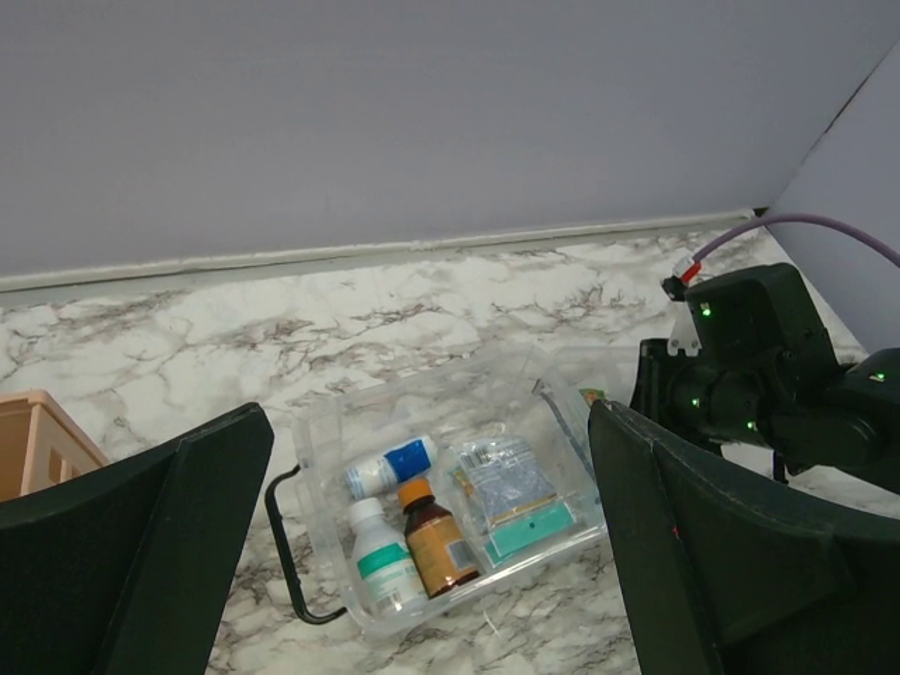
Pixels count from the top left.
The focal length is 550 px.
The arm must reach the black handle, starting from the brown bottle at (x=442, y=554); which direction across the image is that, right or left? Format: JSON
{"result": "left"}
Is this statement true or false: the black handle is not to the right of the brown bottle at (x=442, y=554)? Format: JSON
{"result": "true"}
To approach the white bottle at (x=383, y=558) from its side facing toward the gripper, should you come in from the left or right, in the camera's view? Format: JSON
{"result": "right"}
